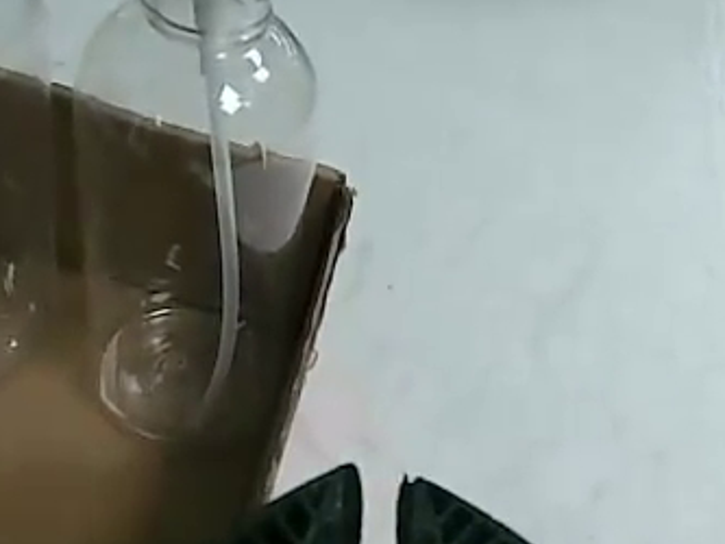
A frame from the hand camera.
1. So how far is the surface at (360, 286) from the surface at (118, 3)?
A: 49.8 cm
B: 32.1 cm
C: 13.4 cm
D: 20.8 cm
C
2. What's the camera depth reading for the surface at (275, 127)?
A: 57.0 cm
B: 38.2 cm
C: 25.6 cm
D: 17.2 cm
D
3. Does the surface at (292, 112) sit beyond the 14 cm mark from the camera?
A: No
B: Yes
B
